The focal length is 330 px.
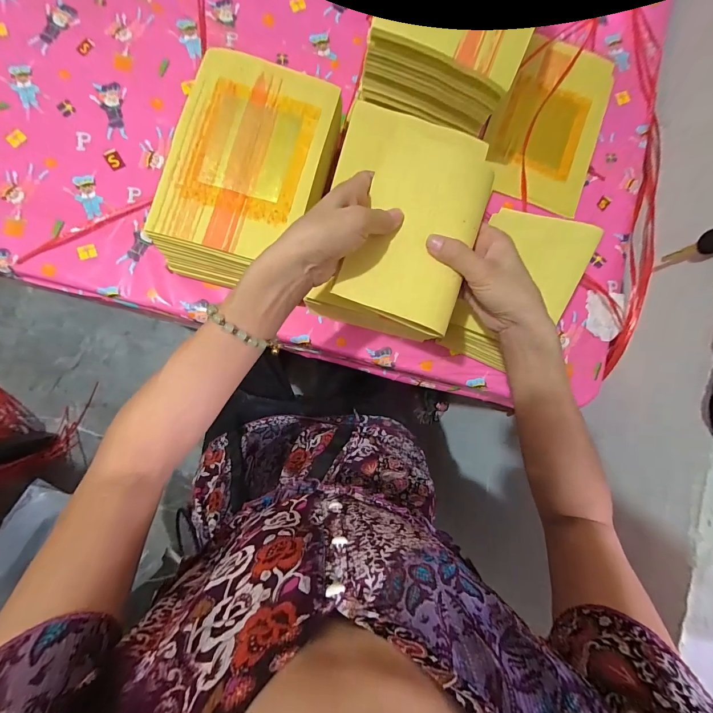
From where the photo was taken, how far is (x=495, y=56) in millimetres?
354

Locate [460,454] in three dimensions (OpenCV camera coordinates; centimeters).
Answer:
(32.3, 30.5, 103.5)

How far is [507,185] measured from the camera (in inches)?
18.92

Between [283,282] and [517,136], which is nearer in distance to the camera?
[283,282]

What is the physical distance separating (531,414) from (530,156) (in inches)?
15.48

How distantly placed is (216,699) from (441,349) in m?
0.394

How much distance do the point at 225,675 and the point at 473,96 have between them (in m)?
0.544

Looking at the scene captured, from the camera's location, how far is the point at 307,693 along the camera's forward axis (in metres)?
0.152

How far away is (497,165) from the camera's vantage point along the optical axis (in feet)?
1.578

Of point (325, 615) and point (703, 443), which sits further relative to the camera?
point (703, 443)

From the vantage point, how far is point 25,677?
160 mm

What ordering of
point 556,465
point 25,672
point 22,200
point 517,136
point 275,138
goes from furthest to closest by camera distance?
point 517,136
point 22,200
point 275,138
point 556,465
point 25,672

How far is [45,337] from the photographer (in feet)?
3.522

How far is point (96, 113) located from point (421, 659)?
65.8cm

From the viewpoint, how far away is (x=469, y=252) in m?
0.287

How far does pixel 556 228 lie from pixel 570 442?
24.6 cm

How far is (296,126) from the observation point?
1.238 ft

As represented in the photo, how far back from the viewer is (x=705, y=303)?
1.267 feet

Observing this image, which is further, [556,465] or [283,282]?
[556,465]

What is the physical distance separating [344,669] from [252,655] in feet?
0.167

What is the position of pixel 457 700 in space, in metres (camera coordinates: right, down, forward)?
(0.050, 0.169, 0.164)

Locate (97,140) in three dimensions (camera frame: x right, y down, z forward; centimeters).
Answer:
(-33.8, -28.1, 43.4)

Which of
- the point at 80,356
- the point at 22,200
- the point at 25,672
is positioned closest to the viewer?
the point at 25,672
